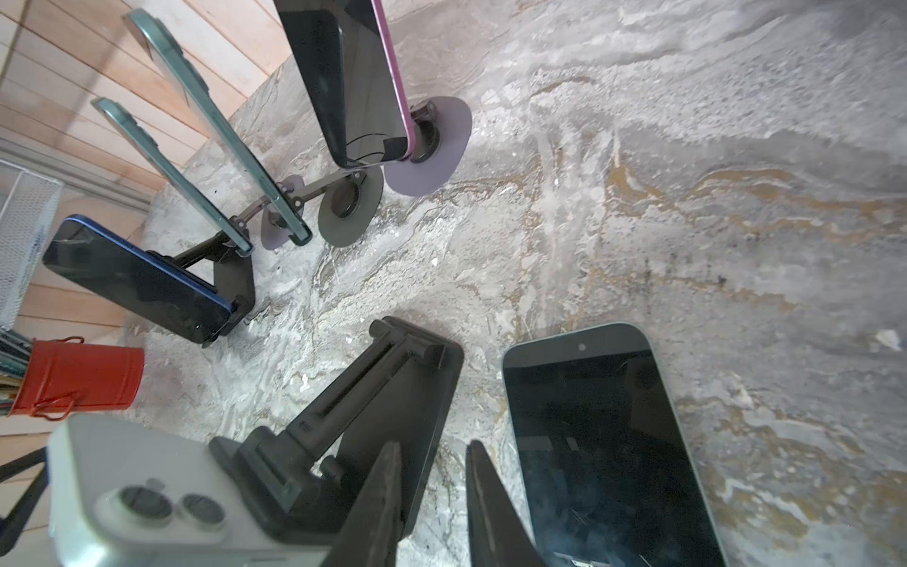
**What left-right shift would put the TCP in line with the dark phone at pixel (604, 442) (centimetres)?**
Roughly 7.9 cm right.

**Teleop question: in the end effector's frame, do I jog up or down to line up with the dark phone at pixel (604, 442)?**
It's down in the gripper's frame.

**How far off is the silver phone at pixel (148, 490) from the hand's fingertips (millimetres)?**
Around 94 mm, I'd say.

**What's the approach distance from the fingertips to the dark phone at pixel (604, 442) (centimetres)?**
Close to 3.3 cm.

